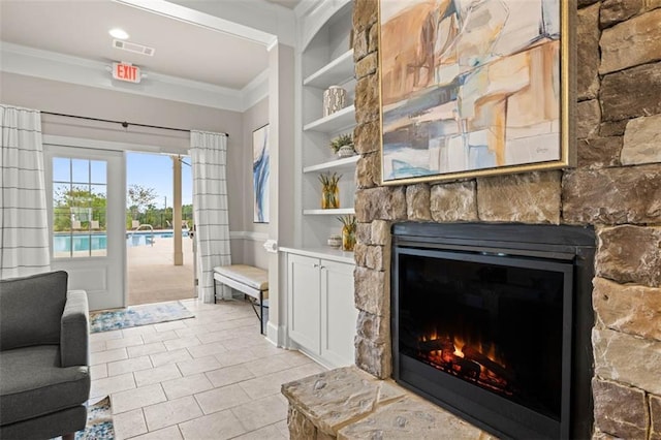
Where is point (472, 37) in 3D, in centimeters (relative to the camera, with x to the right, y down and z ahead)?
(58, -74, 150)

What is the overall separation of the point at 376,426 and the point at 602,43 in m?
1.63

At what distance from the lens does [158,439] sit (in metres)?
2.08

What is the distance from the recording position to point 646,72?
1.09m

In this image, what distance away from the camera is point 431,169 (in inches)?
66.1

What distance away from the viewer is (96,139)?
479cm

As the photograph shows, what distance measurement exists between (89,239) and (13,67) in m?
2.17

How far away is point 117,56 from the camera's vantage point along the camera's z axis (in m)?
4.48

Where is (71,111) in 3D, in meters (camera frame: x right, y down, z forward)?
(-3.24, -1.36, 4.61)

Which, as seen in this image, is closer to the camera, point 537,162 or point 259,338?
point 537,162

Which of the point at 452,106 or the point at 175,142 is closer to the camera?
the point at 452,106

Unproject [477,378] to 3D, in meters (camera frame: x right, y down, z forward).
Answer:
(0.66, 0.71, 1.64)

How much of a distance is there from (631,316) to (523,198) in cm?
50

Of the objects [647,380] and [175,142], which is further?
[175,142]

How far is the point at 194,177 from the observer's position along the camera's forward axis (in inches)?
210

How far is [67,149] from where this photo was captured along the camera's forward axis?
469 cm

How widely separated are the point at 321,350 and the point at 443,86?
86.3 inches

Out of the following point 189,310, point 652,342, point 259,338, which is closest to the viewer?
point 652,342

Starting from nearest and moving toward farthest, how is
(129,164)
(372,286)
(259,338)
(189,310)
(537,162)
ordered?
1. (537,162)
2. (372,286)
3. (259,338)
4. (189,310)
5. (129,164)

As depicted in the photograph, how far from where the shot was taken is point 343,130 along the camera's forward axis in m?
3.48

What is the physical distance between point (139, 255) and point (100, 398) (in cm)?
816

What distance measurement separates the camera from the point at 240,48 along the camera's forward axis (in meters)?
4.23

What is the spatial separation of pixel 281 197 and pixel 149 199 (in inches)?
374
